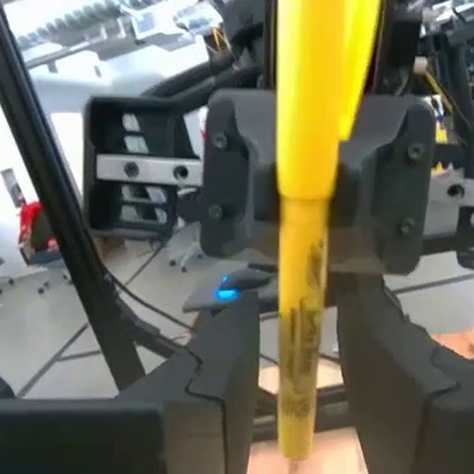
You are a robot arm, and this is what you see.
| hand-frame displacement to the yellow marker at <319, 90> (cm; count right and down and forward as positive) | +0, -5, -1 |
